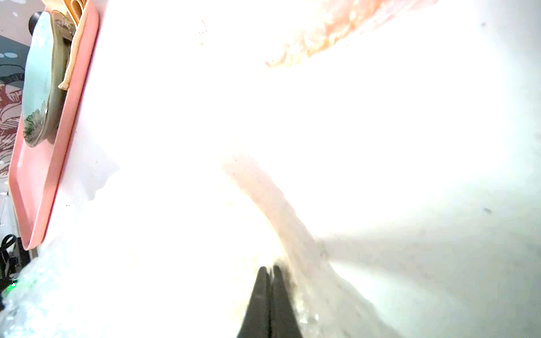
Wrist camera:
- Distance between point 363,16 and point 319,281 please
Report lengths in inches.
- 4.3 in
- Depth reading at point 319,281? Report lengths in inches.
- 3.7 in
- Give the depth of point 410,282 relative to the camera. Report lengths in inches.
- 3.0 in
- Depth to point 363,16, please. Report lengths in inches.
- 2.9 in
